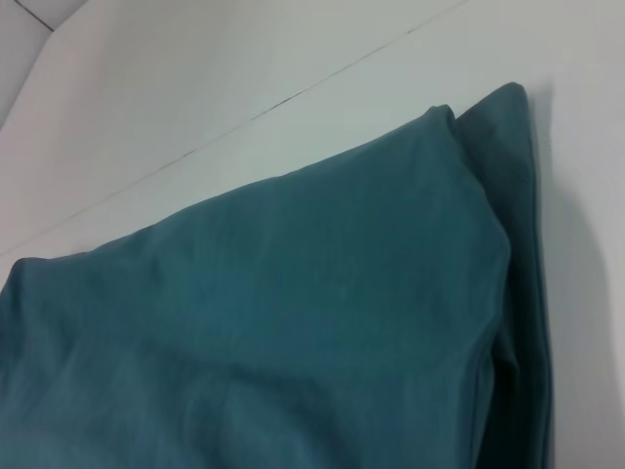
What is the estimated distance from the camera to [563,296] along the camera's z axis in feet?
0.772

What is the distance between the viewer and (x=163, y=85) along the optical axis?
64.0 cm

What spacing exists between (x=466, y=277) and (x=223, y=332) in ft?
0.513

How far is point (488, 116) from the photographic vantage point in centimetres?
30.3

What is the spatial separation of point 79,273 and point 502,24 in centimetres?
38.3

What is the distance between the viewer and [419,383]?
251 mm

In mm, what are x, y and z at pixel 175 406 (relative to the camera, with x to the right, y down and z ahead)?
(-83, 98, 345)

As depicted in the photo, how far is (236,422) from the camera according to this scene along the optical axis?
30.6 centimetres

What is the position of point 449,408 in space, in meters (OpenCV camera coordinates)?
(0.052, 0.068, 0.235)

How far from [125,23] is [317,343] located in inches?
28.24

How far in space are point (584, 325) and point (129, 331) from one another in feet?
0.998

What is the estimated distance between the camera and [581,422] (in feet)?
0.684

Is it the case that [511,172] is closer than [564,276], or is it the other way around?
[564,276]

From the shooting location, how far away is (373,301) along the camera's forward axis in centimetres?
28.8

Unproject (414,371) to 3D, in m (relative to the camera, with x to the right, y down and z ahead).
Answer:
(0.041, 0.058, 0.255)

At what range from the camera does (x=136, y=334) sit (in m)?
0.411

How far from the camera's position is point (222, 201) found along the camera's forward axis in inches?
16.34

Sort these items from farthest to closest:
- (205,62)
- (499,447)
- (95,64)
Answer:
1. (95,64)
2. (205,62)
3. (499,447)

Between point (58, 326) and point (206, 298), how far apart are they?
7.34 inches

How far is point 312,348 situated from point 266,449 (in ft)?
0.172

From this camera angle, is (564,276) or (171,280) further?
(171,280)

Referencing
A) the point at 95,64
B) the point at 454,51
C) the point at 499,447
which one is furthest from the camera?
the point at 95,64

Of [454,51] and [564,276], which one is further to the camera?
[454,51]
